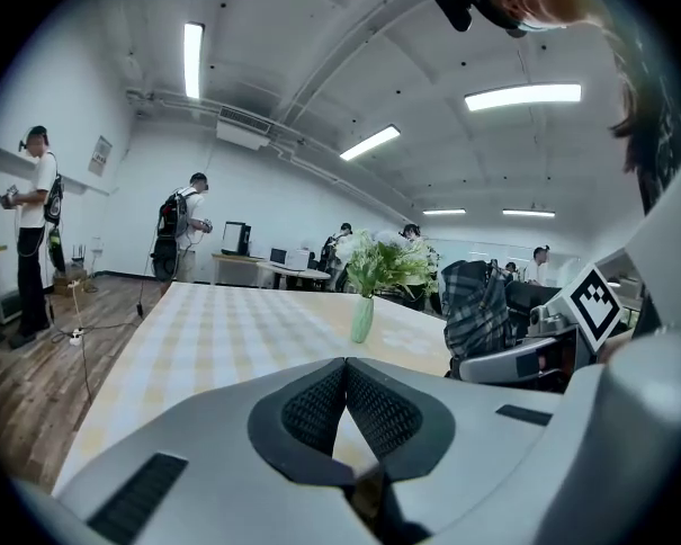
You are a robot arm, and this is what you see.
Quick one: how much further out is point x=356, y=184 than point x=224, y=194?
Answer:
0.89 metres
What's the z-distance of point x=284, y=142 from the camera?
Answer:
2.33 metres
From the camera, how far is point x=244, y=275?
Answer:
2.74 metres
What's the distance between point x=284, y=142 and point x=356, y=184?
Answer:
1.55 metres
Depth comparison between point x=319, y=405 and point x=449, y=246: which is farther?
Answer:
point x=449, y=246
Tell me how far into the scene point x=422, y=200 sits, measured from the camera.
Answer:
3.89 metres
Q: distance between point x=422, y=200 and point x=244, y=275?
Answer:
4.32 metres
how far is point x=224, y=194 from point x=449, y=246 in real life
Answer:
4.92 metres
